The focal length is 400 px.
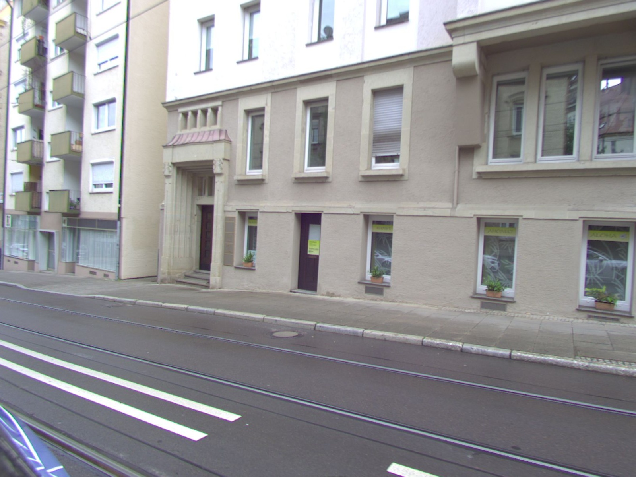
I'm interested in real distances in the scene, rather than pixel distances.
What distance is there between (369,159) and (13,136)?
2525 cm

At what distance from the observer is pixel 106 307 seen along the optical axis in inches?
411

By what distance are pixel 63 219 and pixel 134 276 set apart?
630 cm

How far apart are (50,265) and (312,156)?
17.8 m

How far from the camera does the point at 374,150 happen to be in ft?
33.7

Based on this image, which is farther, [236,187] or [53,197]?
[53,197]

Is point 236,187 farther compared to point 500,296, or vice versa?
point 236,187

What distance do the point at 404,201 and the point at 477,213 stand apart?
1779 millimetres

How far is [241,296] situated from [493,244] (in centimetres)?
743

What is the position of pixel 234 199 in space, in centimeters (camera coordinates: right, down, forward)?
(-268, -122, 1291)

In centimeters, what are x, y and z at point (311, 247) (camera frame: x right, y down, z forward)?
(-18, 25, 1148)

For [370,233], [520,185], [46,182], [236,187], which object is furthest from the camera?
[46,182]

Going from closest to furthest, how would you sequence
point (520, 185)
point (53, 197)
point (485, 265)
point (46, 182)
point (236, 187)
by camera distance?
1. point (520, 185)
2. point (485, 265)
3. point (236, 187)
4. point (53, 197)
5. point (46, 182)

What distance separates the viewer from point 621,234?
291 inches

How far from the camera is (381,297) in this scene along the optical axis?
9.81m

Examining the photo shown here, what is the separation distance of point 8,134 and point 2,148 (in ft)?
12.0

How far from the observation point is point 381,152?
33.3 ft

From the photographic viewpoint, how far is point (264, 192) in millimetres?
12144

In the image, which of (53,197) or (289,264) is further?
(53,197)

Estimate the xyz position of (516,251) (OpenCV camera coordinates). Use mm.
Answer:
(4357, 275, 8514)

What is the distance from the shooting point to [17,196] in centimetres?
2276

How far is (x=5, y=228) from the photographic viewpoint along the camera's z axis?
2545cm

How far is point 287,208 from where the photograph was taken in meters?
11.5
